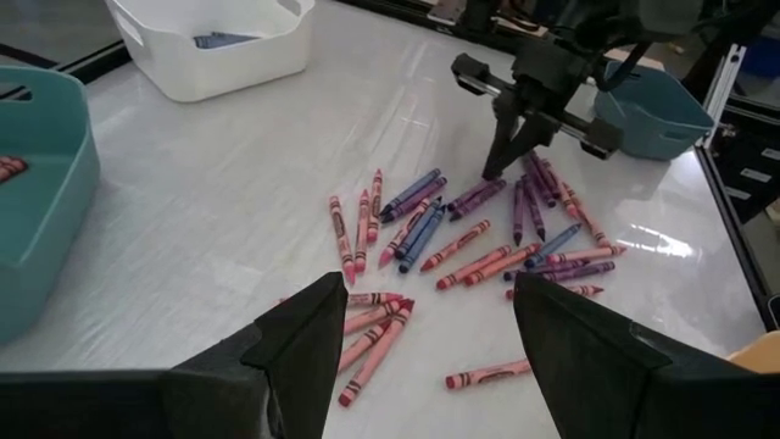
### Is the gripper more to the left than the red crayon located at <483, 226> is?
yes

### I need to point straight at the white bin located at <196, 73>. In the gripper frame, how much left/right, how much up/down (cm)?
left 22.8 cm, up 6.3 cm

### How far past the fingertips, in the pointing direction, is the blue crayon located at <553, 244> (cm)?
26.7 cm

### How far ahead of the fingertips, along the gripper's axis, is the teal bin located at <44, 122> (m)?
0.247 m

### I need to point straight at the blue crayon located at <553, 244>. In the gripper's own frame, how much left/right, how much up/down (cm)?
right 14.9 cm, down 9.9 cm

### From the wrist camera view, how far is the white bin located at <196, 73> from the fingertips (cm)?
43.4 cm

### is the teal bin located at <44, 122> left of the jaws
yes

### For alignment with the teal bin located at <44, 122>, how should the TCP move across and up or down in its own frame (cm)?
left 31.1 cm, up 2.2 cm

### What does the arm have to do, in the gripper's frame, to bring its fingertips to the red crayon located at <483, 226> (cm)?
right 7.7 cm, down 7.9 cm, forward 26.7 cm

